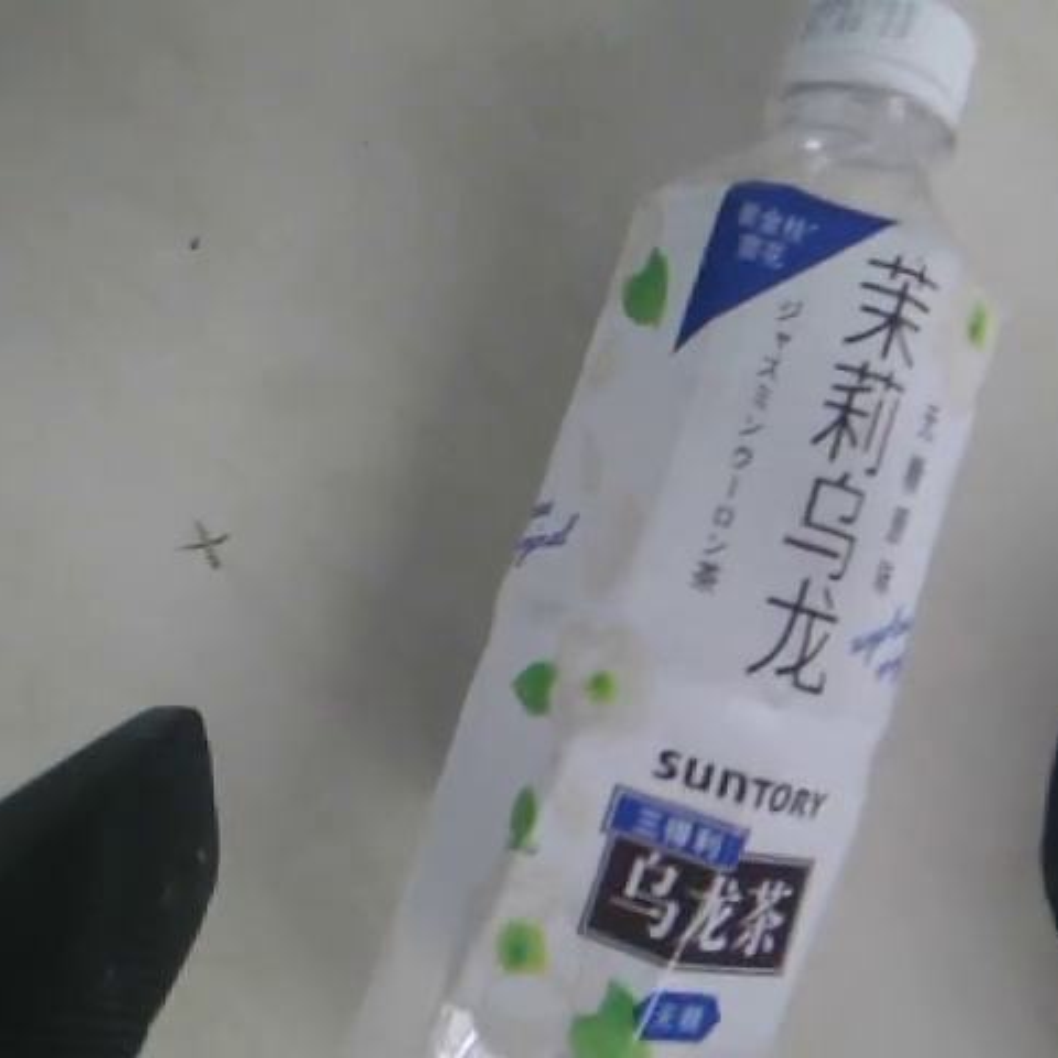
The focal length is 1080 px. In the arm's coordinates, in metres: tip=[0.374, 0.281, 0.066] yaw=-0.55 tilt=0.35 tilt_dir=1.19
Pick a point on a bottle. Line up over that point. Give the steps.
Bottle: at (655, 783)
Spot straight below the gripper: (650, 728)
Offset right in the image ≈ 0.000 m
Offset up in the image ≈ -0.008 m
Image right, in the arm's axes = (cos(yaw), sin(yaw)) = (cos(-0.55), sin(-0.55)) = (0.853, -0.523)
Image up, in the arm's axes = (-sin(yaw), cos(yaw)) = (0.523, 0.853)
Move = offset right × image right + offset up × image up = 0.000 × (0.853, -0.523) + (-0.008) × (0.523, 0.853) = (-0.004, -0.007) m
New position = tip + move = (0.374, 0.281) + (-0.004, -0.007) = (0.370, 0.274) m
Length of the move = √((-0.004)² + (-0.007)²) = 0.008 m
Lined up to begin with (within 0.02 m)? 0.008 < 0.02, so yes
